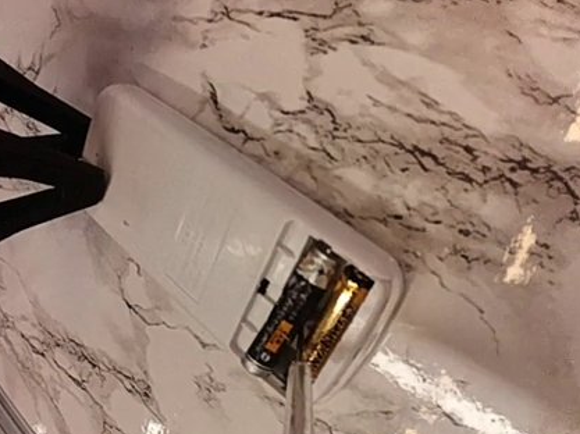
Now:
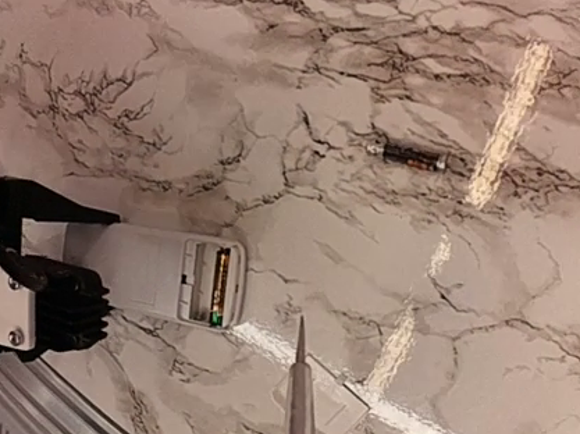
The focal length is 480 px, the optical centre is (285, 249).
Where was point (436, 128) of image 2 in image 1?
[417, 91]
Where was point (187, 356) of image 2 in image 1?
[114, 420]
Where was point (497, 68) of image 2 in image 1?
out of view
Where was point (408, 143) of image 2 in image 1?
[368, 123]
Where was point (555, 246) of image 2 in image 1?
out of view
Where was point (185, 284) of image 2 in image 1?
moved
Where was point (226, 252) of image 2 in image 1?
moved
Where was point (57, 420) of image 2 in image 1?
out of view
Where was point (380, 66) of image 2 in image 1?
out of view
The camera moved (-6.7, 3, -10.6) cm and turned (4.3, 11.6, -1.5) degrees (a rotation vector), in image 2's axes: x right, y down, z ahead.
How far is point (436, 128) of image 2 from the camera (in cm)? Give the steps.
In image 1: (417, 91)
Lens distortion: too large to triangulate
Depth by eye ≈ 23.6 cm
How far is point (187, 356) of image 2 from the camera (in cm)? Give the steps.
In image 1: (114, 420)
Lens distortion: too large to triangulate
Depth by eye ≈ 29.7 cm
